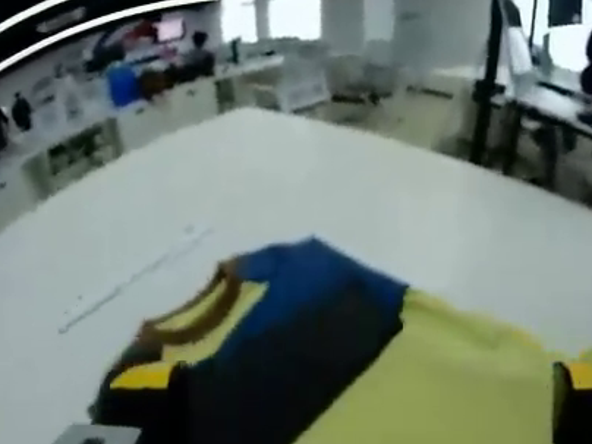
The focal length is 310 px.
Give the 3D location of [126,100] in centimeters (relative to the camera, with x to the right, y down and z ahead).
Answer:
(-128.7, -86.7, 191.2)

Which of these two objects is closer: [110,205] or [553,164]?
[110,205]

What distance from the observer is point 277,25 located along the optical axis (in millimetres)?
4881

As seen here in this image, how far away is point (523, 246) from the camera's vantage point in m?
0.331

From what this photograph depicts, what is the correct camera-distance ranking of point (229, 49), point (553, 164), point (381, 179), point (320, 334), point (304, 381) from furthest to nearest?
point (229, 49) > point (553, 164) > point (381, 179) > point (320, 334) > point (304, 381)

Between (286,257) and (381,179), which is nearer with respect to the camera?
(286,257)

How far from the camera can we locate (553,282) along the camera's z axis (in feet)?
0.894

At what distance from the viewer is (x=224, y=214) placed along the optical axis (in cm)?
48.3

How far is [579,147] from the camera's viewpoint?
44.22 inches

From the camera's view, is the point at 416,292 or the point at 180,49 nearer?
the point at 416,292

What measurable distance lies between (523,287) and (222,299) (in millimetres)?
342

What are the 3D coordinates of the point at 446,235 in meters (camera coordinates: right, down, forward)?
(0.196, 0.017, 0.375)

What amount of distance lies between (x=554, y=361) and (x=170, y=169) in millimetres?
760

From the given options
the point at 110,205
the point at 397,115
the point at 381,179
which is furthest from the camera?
the point at 397,115

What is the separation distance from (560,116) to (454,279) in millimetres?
414

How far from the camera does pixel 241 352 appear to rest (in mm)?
273

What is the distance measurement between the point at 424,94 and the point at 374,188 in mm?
4622

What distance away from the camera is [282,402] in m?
0.227

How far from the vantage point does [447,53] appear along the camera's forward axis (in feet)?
12.005

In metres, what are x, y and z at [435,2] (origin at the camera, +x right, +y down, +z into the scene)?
(1.800, -3.271, 3.367)

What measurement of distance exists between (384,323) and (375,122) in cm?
321.0

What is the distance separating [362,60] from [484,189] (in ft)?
10.305

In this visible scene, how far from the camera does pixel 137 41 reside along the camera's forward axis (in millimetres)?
4455
